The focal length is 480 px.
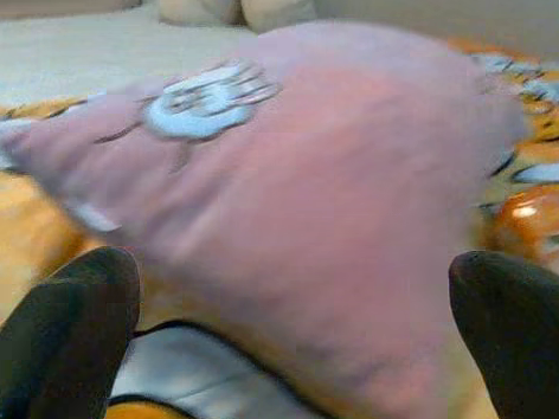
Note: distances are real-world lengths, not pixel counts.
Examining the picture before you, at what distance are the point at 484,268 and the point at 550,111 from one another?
75.2cm

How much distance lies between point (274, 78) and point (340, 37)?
0.103m

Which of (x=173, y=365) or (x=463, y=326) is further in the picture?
(x=173, y=365)

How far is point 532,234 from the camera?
13.94 inches

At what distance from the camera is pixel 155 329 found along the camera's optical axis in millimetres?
307

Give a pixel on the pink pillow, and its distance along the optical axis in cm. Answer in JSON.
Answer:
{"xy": [317, 205], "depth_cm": 22.8}

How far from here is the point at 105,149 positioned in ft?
0.854

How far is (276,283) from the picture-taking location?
218 millimetres

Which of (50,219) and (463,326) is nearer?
(463,326)

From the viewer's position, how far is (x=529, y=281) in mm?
83

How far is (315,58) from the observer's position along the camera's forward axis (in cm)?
31.4

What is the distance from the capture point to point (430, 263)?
0.775 ft

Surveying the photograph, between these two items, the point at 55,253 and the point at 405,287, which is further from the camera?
the point at 55,253

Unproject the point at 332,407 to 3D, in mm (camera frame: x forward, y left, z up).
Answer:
(258, -28, -106)

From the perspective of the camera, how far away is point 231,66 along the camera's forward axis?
30.9cm

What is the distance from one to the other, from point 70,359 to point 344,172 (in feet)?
0.606

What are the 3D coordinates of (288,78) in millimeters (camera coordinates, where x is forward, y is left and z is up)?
(288, -5, 76)

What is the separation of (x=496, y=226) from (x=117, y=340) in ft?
1.174
